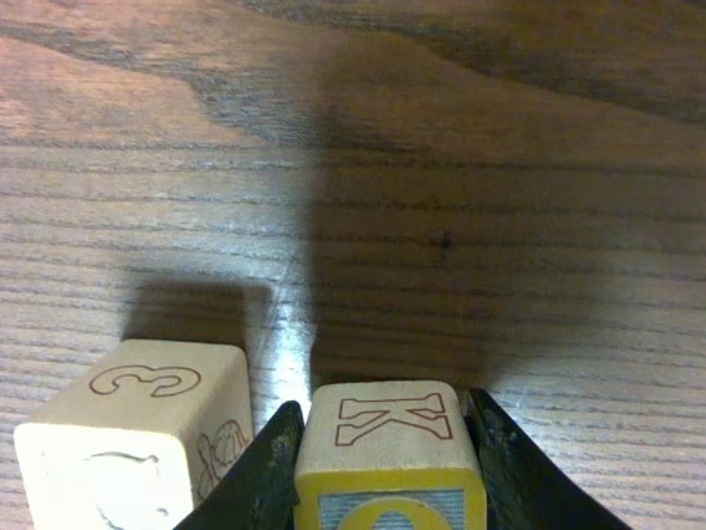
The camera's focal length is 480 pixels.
- Give me the range from the camera to the surface at (621, 192). In mm, please. Tell me briefly.
- It's about 85 mm away.
- How far does the surface at (255, 178) lie from the point of view of this shot in mm? Tell me briefly.
- 93 mm.
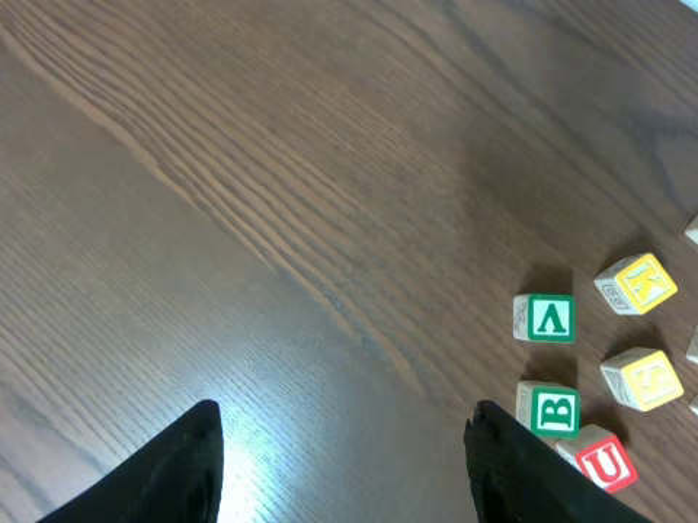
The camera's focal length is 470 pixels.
- Give me the range from the camera to the surface at (70, 298). In mm, please. Tell me briefly.
- It's about 351 mm away.
- How far does the surface at (618, 320) lie from the point of view of this shot in mm? Tell me briefly.
- 333 mm.
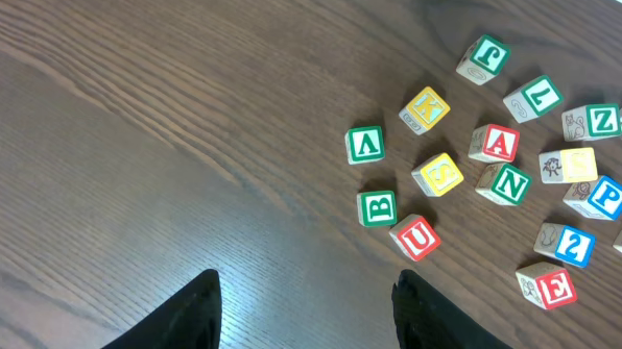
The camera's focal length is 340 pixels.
- Give me the range from the camera to the surface at (608, 272). In mm, please. Tell me briefly.
- It's about 330 mm away.
- How far does the surface at (104, 301) lie from the point of view of this shot in mm? Tell me briefly.
- 332 mm.
